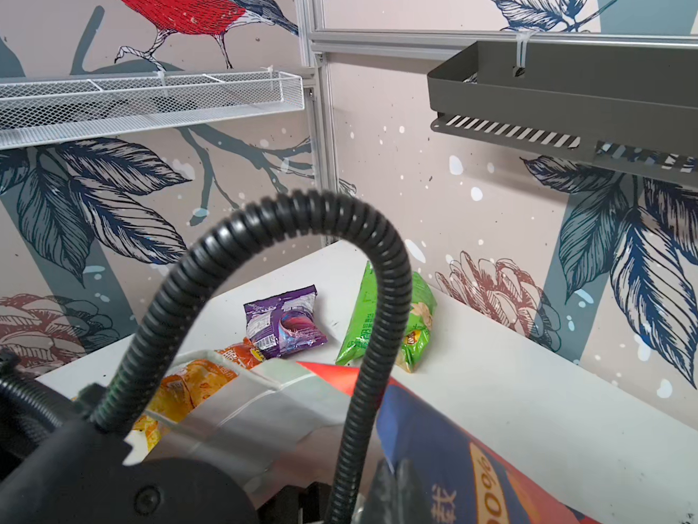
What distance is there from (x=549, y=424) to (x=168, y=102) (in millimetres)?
741

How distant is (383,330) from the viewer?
95mm

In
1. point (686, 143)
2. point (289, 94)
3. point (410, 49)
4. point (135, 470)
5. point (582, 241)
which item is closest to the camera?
point (135, 470)

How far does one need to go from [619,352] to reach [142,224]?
82.8 cm

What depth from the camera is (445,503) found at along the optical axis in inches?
3.96

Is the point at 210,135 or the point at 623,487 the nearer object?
the point at 623,487

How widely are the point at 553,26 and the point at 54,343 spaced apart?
2.965 ft

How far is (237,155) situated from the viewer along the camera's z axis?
2.507ft

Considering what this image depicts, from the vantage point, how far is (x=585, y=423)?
1.456 ft

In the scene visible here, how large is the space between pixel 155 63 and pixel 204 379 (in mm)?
479

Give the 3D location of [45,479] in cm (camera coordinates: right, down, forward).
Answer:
(-6.6, 4.5, 8.6)

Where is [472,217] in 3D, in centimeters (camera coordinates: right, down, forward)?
(22.8, -7.6, 62.6)

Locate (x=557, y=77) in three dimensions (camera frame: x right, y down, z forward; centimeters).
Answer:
(25.2, -20.8, 40.3)

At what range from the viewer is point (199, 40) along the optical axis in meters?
0.654

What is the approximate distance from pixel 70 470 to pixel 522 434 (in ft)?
1.616

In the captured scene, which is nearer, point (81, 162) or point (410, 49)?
point (410, 49)

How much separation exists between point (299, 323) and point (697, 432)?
587 mm

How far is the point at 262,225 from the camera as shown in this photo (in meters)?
0.076

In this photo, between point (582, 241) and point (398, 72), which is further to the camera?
point (398, 72)

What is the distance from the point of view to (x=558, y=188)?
1.616ft

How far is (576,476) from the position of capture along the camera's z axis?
1.283 ft

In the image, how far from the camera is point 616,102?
0.895ft

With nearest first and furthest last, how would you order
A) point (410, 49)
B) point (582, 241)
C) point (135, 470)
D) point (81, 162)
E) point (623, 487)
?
point (135, 470)
point (623, 487)
point (582, 241)
point (410, 49)
point (81, 162)
